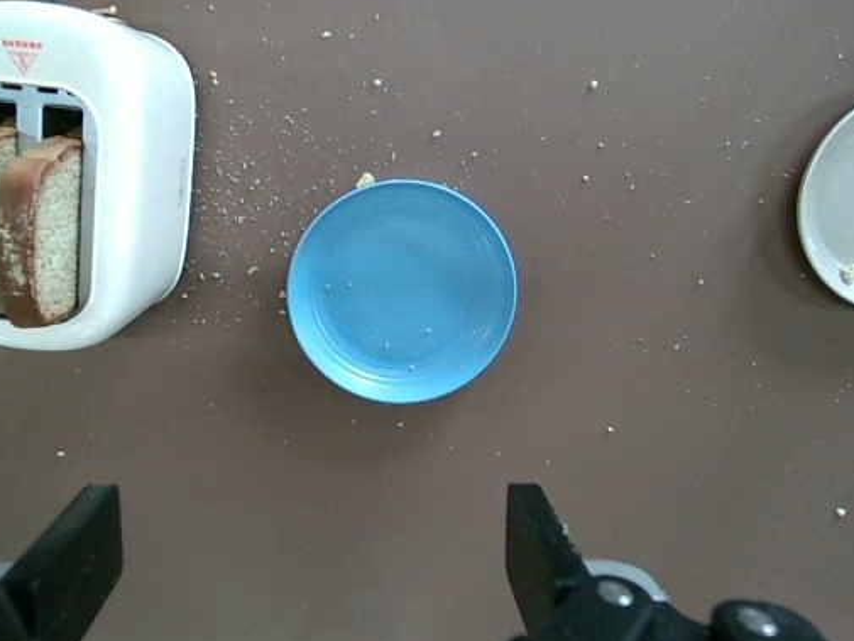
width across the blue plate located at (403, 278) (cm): 19.5
